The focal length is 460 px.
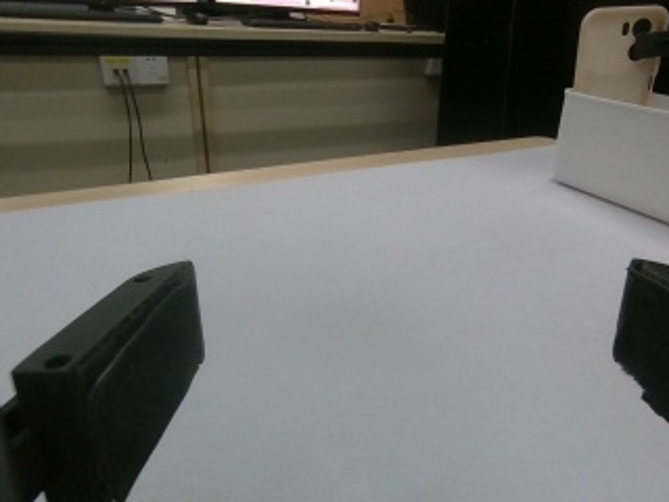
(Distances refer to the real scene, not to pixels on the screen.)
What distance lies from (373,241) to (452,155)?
0.326 m

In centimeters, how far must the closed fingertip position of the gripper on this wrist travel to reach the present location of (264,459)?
11.0

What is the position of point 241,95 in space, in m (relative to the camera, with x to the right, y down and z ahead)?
(-0.299, -0.505, 1.491)

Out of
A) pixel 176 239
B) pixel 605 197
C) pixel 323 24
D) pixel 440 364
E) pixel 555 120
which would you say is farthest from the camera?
pixel 323 24

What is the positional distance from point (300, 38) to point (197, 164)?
57.2 cm

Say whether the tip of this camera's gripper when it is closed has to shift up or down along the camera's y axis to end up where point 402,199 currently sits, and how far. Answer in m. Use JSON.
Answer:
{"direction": "up", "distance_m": 0.055}

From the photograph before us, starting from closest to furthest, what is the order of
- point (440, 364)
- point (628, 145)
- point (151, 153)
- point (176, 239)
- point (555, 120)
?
point (440, 364) < point (176, 239) < point (628, 145) < point (555, 120) < point (151, 153)

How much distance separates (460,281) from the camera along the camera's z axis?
0.300m

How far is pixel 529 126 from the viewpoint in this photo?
53.96 inches

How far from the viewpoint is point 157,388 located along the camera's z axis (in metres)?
0.077

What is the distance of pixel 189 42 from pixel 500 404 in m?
1.058

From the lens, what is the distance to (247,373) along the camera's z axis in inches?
8.73

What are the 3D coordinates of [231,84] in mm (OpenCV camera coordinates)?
(-326, -528, 1462)

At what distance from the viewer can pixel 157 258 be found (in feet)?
1.021

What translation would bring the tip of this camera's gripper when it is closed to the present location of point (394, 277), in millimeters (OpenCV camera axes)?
(23, 10, 188)

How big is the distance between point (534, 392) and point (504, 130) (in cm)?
141.0

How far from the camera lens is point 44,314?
256 mm

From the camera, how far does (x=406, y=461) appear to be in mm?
180

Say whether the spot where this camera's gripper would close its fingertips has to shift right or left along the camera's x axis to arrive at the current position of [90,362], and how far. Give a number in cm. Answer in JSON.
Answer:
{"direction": "left", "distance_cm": 4.9}

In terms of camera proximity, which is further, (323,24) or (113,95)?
(323,24)

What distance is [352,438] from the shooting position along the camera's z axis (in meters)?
0.190

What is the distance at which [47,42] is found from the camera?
94.6 centimetres

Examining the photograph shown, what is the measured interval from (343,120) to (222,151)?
47.0 cm

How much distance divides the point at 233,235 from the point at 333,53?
100.4cm

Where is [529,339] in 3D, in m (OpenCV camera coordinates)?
(0.110, 0.050, 0.249)

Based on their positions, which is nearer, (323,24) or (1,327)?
(1,327)
